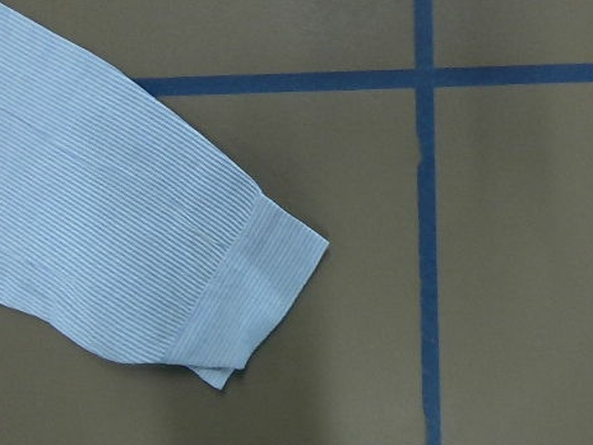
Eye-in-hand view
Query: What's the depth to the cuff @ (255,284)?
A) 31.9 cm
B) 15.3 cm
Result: A
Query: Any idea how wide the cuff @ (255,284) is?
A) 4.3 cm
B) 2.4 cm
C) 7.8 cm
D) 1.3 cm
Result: A
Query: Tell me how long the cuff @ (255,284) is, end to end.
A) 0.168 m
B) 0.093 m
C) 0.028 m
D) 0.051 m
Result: B
